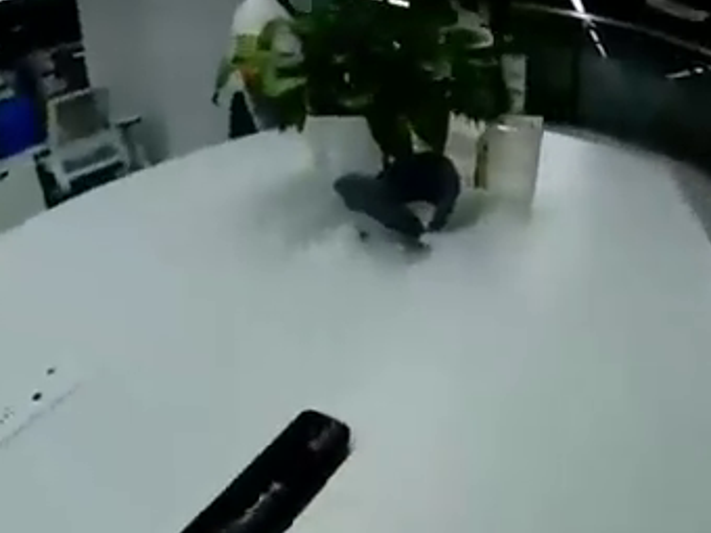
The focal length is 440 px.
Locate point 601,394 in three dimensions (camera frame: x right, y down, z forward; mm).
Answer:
(201, 90, 305)

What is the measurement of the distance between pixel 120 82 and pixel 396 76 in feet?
8.44

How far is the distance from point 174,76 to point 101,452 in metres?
2.44

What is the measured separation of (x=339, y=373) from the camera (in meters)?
0.32

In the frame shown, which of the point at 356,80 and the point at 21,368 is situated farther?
the point at 356,80

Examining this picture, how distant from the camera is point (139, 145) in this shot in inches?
92.12

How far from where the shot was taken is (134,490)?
21.8 centimetres

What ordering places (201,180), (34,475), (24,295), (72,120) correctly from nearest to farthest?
(34,475)
(24,295)
(201,180)
(72,120)

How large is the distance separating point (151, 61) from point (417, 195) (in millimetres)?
2267

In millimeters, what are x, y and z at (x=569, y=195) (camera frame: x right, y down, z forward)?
(406, -147, 762)

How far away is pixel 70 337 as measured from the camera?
35.5 cm

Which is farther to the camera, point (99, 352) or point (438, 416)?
point (99, 352)

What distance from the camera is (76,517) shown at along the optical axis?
0.19m

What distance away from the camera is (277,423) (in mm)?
275

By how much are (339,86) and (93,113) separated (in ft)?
6.95

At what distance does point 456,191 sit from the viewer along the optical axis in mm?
563

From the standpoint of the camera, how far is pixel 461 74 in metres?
0.51

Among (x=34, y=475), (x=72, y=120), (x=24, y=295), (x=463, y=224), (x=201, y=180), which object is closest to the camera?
(x=34, y=475)

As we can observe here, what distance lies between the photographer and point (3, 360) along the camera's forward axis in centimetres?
32.1

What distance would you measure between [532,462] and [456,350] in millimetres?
121

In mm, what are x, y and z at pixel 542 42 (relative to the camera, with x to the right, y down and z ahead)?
(2164, -2567, 4211)

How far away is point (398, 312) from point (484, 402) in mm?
124

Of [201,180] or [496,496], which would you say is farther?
[201,180]
